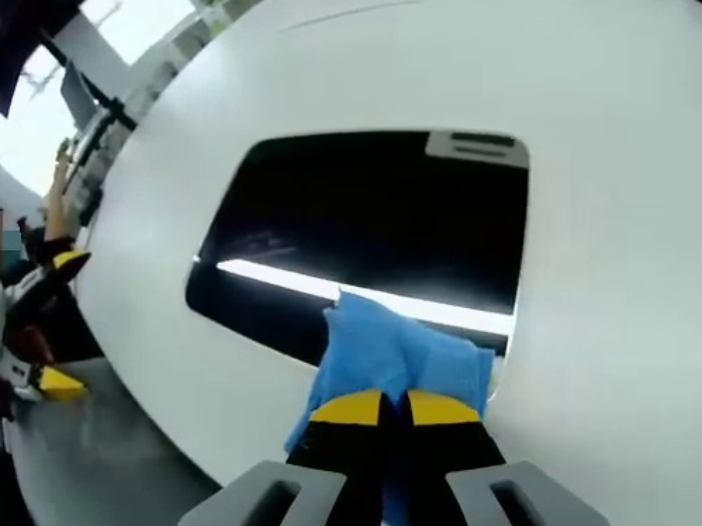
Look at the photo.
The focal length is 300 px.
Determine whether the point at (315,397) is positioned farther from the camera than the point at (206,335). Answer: no
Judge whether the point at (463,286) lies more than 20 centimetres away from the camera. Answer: no
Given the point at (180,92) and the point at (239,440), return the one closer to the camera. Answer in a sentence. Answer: In this photo, of the point at (180,92) and the point at (239,440), the one closer to the camera is the point at (239,440).
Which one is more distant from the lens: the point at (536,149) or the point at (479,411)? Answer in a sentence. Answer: Between the point at (536,149) and the point at (479,411), the greater distance from the camera belongs to the point at (536,149).
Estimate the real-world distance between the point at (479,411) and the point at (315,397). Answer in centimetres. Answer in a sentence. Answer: The actual distance between the point at (479,411) and the point at (315,397) is close to 7.1 centimetres.
